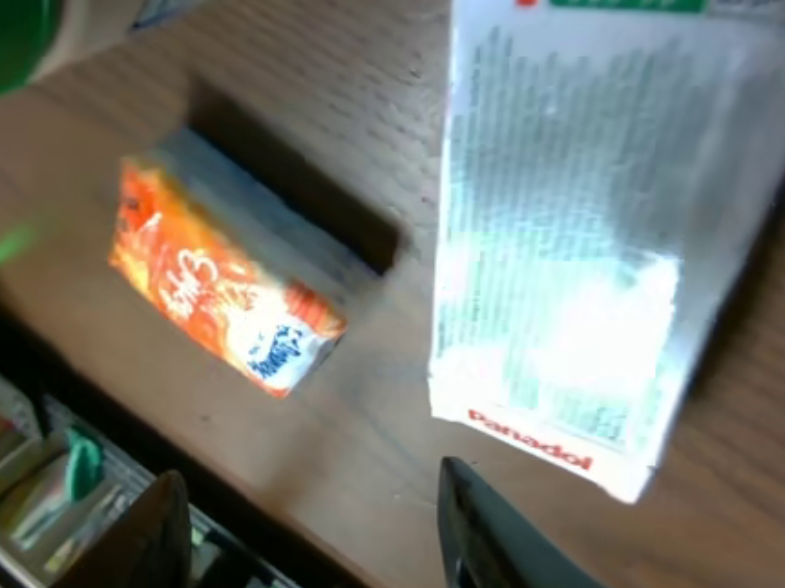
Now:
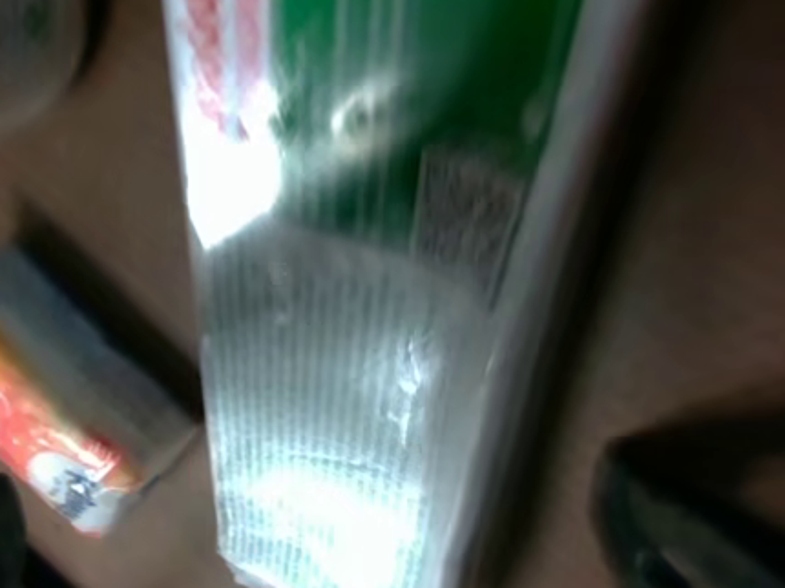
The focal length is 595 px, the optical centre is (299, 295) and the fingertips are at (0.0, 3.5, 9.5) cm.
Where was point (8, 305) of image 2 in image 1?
[200, 179]
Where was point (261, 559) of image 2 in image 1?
[478, 376]
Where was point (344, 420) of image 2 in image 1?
[598, 209]
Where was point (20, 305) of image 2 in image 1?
[211, 179]
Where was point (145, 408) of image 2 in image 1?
[336, 262]
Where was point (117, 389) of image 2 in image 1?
[310, 248]
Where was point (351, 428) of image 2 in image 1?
[605, 215]
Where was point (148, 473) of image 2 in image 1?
[348, 319]
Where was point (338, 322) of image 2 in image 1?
[608, 102]
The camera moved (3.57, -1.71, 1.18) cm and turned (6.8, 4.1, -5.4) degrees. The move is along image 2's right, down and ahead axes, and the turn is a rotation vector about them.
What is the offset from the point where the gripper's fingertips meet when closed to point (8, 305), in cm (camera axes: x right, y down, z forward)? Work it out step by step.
Same point in image 1: (200, 179)
Lens distortion: small
With the camera's turn undone = (200, 179) rotated by (-6.8, -4.1, 5.4) degrees = (166, 239)
Shift in x = 166 - 8 = 158 px
Pixels from centre = 166 - 299 = -133 px
Depth = (focal length · move right - pixels from centre · move ahead) / shift = (595 · 3.57 - (-133) · 1.18) / 158 = (2124.15 - (-156.94)) / 158 = 2281.09 / 158 = 14.4 cm
Right of the camera = (x - centre x) · depth / focal length = (8 - 299) · 14.4 / 595 = -7.0 cm
Down from the camera = (y - centre y) · depth / focal length = (305 - 295) · 14.4 / 595 = 0.2 cm
From the fingertips = (right, down, depth) - fingertips = (-7.0, 0.2, 14.4) - (0.0, 3.5, 9.5) = (-7.0, -3.3, 4.9) cm
Between the fingers? no
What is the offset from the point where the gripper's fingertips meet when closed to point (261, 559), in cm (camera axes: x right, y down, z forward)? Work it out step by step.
Same point in image 1: (478, 376)
Lens distortion: small
With the camera's turn undone = (478, 376) rotated by (-6.8, -4.1, 5.4) degrees = (425, 462)
Shift in x = 425 - 261 = 164 px
Pixels from centre = 425 - 299 = 126 px
Depth = (focal length · move right - pixels from centre · move ahead) / shift = (595 · 3.57 - 126 · 1.18) / 164 = (2124.15 - 148.68) / 164 = 1975.47 / 164 = 12.0 cm
Right of the camera = (x - centre x) · depth / focal length = (261 - 299) · 12.0 / 595 = -0.8 cm
Down from the camera = (y - centre y) · depth / focal length = (559 - 295) · 12.0 / 595 = 5.3 cm
From the fingertips = (right, down, depth) - fingertips = (-0.8, 5.3, 12.0) - (0.0, 3.5, 9.5) = (-0.8, 1.8, 2.5) cm
Between the fingers? no
